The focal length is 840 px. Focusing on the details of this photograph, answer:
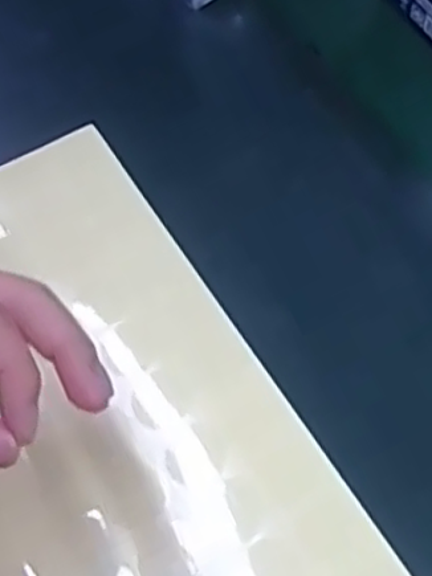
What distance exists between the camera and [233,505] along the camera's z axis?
1.129 feet

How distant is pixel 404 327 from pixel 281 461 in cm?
8.0

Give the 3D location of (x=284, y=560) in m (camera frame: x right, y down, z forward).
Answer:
(0.027, 0.102, 0.333)

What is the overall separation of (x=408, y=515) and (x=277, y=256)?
13.0cm

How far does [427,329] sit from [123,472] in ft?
0.463

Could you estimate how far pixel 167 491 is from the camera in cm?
34.6

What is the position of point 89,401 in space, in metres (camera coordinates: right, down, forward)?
(-0.037, 0.033, 0.266)

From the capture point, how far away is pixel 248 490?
1.138 ft

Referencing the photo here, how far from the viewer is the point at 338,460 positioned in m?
0.357

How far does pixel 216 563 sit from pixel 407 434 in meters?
0.092

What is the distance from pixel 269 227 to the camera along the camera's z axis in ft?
1.345

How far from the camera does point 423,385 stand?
36.3 centimetres

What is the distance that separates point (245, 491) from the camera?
0.347m

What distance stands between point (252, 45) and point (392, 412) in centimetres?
22.0

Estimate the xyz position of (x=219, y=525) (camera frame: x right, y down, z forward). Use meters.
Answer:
(0.003, 0.090, 0.341)

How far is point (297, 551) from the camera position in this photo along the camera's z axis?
0.334m

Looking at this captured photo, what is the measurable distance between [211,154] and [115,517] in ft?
0.606

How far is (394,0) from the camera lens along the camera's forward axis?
47.3 centimetres
